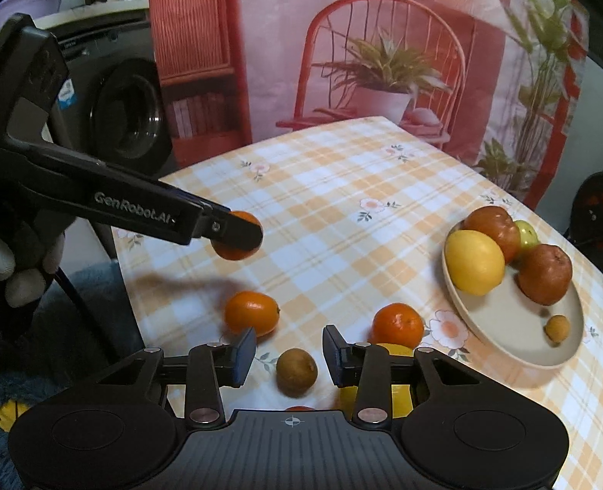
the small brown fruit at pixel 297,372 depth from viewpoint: 169 mm
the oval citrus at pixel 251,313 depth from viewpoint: 194 mm
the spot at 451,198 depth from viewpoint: 367 mm
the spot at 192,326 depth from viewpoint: 217 mm
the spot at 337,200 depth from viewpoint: 346 mm
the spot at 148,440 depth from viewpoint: 41 mm
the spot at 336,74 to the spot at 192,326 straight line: 606 mm
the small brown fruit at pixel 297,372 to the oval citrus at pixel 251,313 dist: 53 mm
